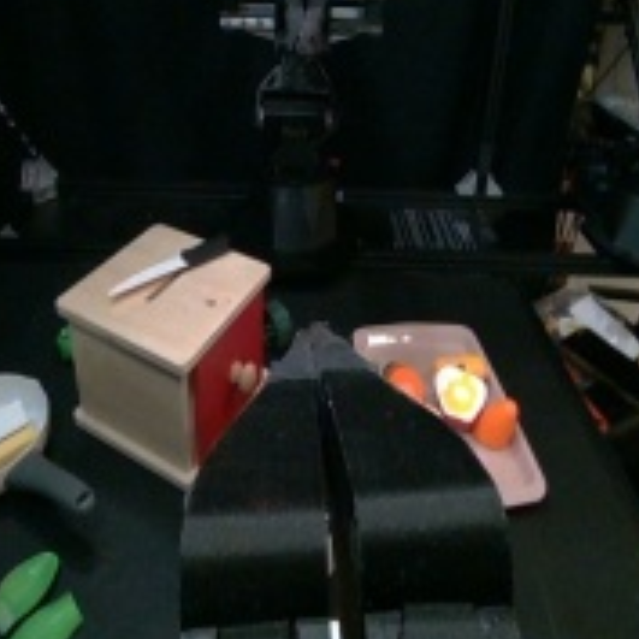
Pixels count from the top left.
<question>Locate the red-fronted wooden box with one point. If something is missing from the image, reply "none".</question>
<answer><171, 377></answer>
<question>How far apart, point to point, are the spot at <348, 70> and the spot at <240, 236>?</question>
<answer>306 mm</answer>
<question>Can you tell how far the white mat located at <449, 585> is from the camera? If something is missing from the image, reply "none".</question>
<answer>none</answer>
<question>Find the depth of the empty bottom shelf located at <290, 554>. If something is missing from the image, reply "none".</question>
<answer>none</answer>
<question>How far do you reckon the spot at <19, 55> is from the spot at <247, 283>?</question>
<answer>658 mm</answer>
